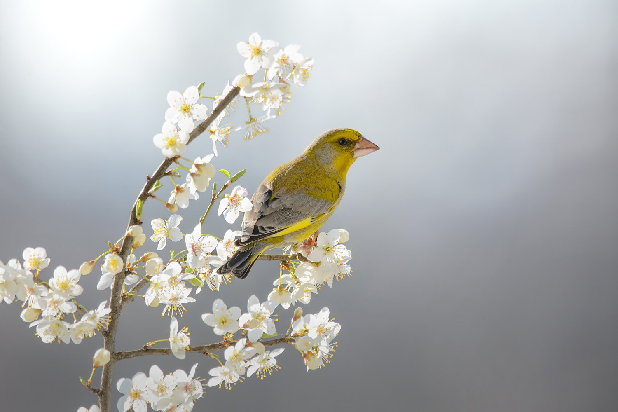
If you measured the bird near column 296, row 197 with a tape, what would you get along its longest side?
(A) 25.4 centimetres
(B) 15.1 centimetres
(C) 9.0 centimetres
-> (B)
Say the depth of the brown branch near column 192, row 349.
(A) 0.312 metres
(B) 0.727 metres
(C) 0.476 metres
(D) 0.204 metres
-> (C)
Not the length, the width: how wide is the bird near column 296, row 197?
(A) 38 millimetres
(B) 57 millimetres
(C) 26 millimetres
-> (B)
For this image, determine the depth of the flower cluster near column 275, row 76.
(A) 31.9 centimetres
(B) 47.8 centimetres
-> (B)
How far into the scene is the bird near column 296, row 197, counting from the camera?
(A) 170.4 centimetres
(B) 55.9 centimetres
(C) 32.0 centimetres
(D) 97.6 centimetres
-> (B)
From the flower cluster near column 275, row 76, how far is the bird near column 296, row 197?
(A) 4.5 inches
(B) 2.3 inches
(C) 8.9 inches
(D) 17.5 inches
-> (A)
